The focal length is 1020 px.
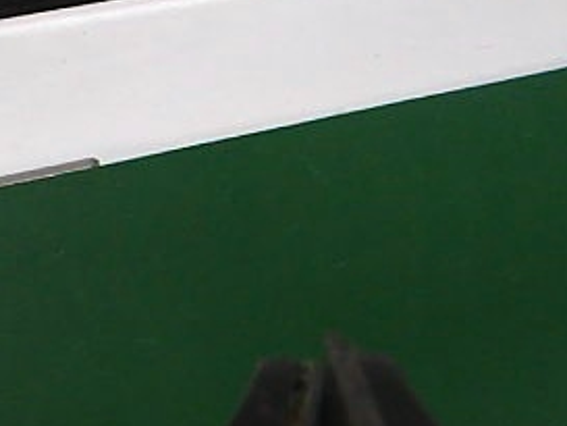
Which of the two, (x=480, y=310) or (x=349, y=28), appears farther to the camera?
(x=349, y=28)

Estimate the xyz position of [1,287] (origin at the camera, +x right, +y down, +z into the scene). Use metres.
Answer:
(-0.098, 0.026, 0.360)

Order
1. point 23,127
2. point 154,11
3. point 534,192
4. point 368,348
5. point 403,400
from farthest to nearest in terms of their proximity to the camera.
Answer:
point 154,11, point 23,127, point 534,192, point 368,348, point 403,400

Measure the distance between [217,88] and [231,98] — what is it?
1.1 cm

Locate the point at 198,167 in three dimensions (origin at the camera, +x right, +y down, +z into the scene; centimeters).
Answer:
(-3.2, -1.7, 38.5)

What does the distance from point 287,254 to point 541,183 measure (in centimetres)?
9.5

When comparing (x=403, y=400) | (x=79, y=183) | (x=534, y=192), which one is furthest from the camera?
(x=79, y=183)

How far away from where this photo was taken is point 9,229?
37.5 centimetres

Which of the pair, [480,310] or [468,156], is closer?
[480,310]

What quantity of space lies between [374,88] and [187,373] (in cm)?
21.4

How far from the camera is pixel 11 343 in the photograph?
0.345 meters

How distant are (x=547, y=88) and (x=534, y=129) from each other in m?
0.023

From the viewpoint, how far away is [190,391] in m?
0.326

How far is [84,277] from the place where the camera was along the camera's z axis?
359 millimetres

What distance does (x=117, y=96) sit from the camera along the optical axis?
508 mm

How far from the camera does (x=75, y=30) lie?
54.4cm

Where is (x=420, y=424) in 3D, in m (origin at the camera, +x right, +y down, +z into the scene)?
(0.013, 0.020, 0.096)

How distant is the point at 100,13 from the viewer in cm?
55.0

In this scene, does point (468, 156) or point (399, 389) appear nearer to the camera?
point (399, 389)

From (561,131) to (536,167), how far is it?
0.020 m

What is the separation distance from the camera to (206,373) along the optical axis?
0.330m

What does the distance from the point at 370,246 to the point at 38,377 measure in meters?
0.119

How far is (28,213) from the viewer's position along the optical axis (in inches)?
14.91
